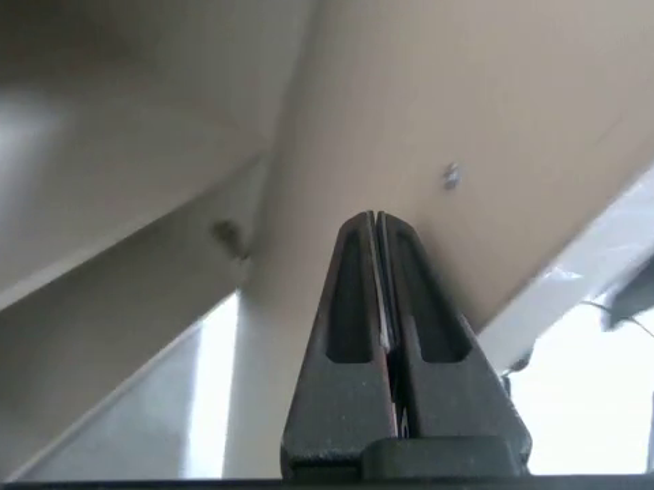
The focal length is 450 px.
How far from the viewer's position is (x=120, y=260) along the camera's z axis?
68.9 centimetres

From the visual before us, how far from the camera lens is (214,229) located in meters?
0.667

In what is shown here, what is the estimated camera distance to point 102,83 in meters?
0.530

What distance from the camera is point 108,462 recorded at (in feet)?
2.056

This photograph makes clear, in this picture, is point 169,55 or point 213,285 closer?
point 169,55

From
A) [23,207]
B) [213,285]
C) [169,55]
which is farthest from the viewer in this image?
[213,285]

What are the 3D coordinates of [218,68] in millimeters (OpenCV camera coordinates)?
(-124, -202, 514)

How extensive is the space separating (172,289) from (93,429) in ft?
0.740

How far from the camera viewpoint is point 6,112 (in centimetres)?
45.8

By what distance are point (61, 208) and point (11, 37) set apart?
11.57 inches

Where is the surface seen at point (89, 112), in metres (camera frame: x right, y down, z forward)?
(-0.259, -0.145, 0.493)

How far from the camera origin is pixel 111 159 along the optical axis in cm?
45.7

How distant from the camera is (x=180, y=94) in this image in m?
0.556

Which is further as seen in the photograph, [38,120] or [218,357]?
[218,357]

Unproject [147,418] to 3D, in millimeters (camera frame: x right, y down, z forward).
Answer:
(-272, 264, 678)

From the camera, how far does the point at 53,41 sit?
0.558 m

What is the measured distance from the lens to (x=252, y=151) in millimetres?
536

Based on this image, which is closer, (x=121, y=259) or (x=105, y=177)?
(x=105, y=177)

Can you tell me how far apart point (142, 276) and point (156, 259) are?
0.038 meters

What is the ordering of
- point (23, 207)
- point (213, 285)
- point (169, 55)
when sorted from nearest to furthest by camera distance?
point (23, 207), point (169, 55), point (213, 285)

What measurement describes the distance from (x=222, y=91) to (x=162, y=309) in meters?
0.333

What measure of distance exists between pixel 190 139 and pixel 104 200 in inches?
5.19

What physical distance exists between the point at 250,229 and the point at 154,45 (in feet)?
0.837
